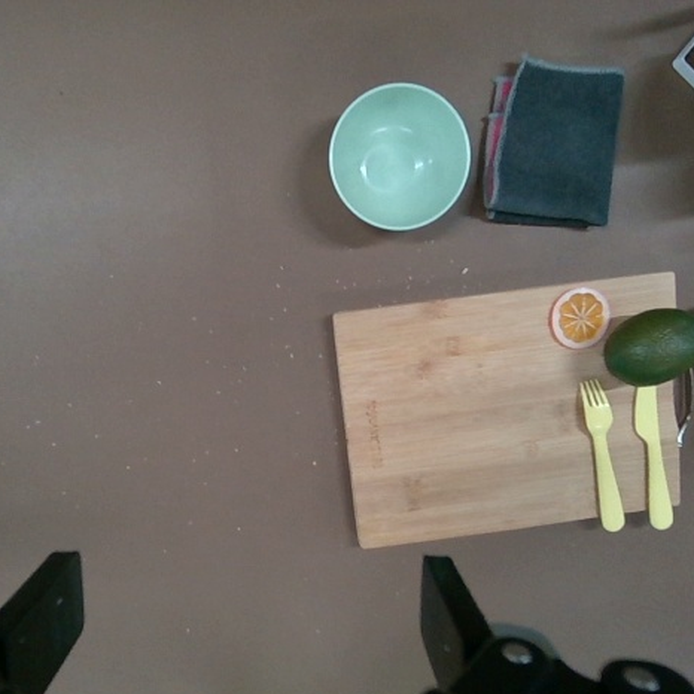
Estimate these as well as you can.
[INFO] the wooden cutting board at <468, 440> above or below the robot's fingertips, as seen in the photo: above
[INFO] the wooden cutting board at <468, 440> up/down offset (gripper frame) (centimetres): down: 6.5
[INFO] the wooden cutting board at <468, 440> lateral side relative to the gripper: right
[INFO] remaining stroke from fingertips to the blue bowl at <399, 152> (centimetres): 38.2
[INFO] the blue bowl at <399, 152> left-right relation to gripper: right
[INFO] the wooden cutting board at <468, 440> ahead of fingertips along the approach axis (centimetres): 39.3
